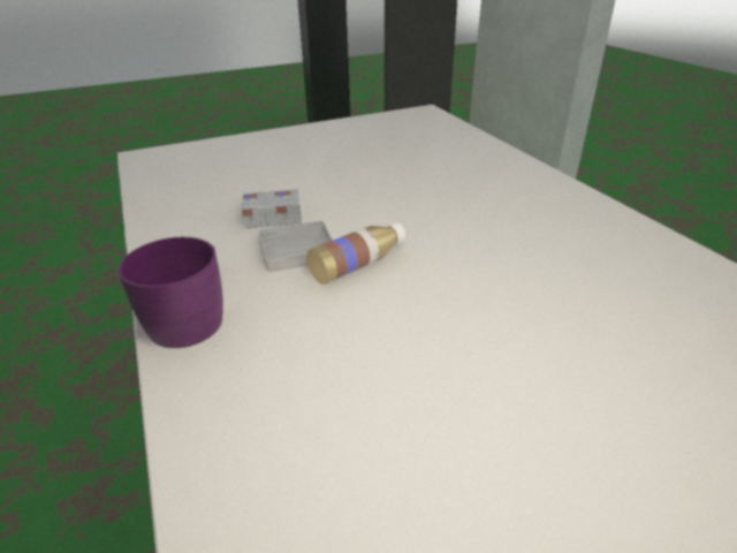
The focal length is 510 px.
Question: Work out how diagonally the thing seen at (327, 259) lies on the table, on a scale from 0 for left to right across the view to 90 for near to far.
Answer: 38 degrees

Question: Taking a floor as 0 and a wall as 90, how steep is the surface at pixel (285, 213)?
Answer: 90 degrees

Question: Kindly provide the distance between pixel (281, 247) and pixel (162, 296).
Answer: 25.3 centimeters

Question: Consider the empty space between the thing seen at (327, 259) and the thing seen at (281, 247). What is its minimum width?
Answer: 0.5 centimeters

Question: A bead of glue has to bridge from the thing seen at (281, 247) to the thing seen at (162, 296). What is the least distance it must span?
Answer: 9.0 centimeters

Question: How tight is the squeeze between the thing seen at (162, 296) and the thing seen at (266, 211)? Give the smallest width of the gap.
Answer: 18.5 centimeters

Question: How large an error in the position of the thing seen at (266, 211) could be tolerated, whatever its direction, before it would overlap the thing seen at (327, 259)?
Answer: 12.9 centimeters

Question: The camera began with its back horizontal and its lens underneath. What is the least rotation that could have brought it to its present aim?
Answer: 55 degrees

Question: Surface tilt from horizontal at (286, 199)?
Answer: 1 degree

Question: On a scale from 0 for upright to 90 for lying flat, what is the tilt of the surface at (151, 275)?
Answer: 3 degrees

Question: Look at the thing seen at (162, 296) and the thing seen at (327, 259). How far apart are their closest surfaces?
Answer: 12.3 centimeters

